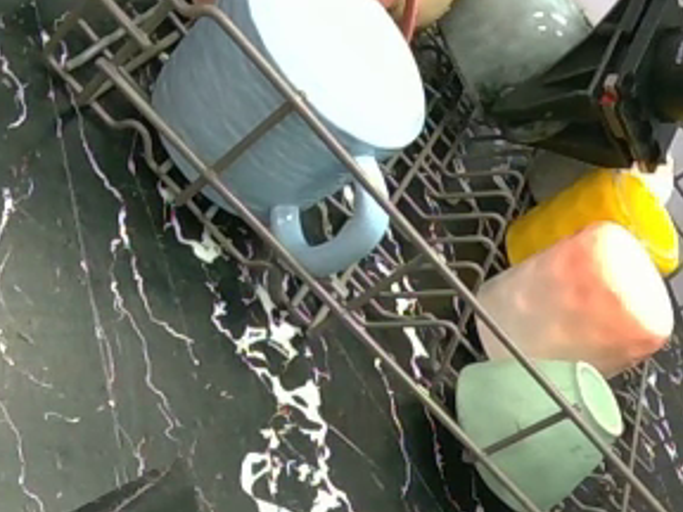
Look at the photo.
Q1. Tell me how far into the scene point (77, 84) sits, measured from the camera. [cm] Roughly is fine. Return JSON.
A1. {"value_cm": 43}

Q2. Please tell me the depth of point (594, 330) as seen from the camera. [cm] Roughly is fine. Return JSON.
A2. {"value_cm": 49}

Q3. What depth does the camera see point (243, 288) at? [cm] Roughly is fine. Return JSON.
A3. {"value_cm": 45}

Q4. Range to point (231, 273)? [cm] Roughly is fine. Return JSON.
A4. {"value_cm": 45}

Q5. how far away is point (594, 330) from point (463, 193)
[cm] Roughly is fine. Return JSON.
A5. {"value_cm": 17}

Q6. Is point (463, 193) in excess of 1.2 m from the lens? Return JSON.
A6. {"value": false}

